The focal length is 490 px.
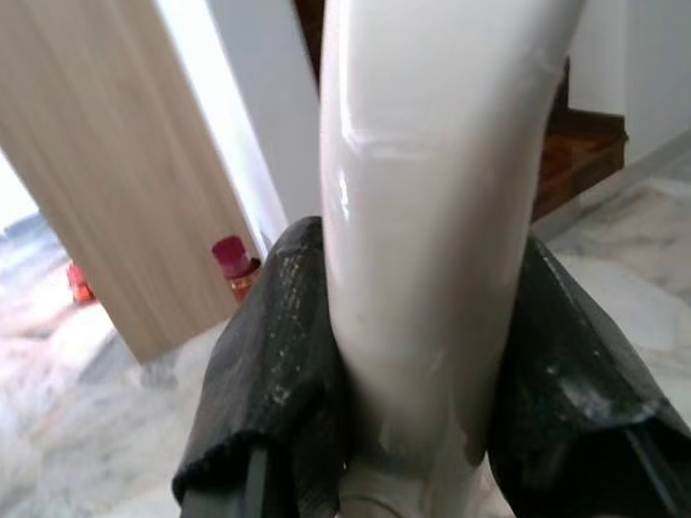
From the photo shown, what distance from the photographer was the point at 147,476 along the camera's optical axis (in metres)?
1.013

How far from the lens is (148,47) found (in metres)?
1.019

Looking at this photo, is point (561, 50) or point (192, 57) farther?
point (192, 57)

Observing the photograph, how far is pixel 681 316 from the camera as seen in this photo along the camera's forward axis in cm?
97.0

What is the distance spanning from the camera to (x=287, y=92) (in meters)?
0.842

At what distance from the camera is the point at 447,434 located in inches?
2.43

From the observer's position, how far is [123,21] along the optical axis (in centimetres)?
97.8

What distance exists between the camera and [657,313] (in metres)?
0.989

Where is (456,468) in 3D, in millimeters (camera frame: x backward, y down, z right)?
(-66, 28, 15)

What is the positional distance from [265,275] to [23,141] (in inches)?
45.48

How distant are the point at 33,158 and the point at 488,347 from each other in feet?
3.895

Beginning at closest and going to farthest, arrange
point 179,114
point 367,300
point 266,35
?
point 367,300 < point 266,35 < point 179,114

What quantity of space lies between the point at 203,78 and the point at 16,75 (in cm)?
36.8

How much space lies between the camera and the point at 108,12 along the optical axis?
3.149 ft

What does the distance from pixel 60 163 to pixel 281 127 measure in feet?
1.753

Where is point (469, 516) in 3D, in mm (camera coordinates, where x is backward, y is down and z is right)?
(-74, 38, 18)

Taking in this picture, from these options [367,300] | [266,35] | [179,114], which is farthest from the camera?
[179,114]

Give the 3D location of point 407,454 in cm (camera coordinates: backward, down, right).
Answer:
(-6.3, 2.5, 0.8)

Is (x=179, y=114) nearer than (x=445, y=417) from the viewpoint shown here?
No

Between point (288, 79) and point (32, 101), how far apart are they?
54.8 cm

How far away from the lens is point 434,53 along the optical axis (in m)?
0.062

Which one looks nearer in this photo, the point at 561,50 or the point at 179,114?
the point at 561,50
